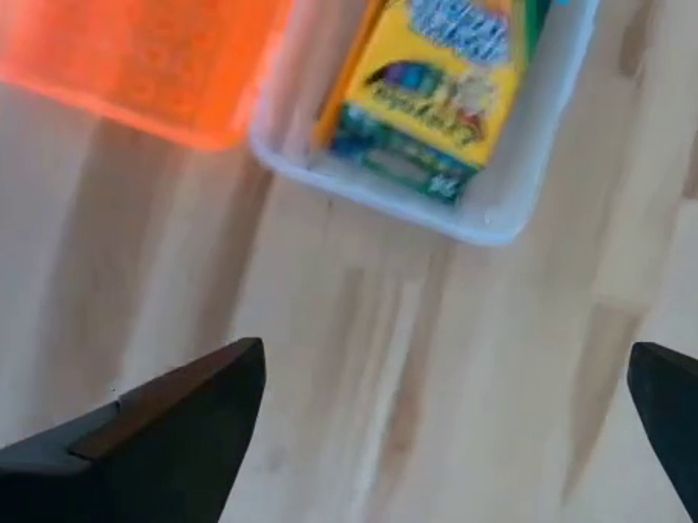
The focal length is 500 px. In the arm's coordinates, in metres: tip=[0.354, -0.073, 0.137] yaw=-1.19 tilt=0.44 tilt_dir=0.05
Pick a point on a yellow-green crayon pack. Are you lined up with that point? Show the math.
Yellow-green crayon pack: pixel (425, 95)
Spot straight below the gripper: (390, 334)
Error right in the image ≈ 0.014 m
Error up in the image ≈ 0.112 m
Image right, in the arm's axes = (cos(yaw), sin(yaw)) = (cos(-1.19), sin(-1.19)) = (0.372, -0.928)
Image up, in the arm's axes = (-sin(yaw), cos(yaw)) = (0.928, 0.372)
Move = error right · image right + error up · image up = 0.014 · (0.372, -0.928) + 0.112 · (0.928, 0.372) = (0.109, 0.029) m
Goal = tip + move = (0.354, -0.073) + (0.109, 0.029) = (0.463, -0.044) m
Length of the move = √(0.109² + 0.029²) = 0.113 m
Lined up (within 0.02 m)? 0.113 ≥ 0.02, so no
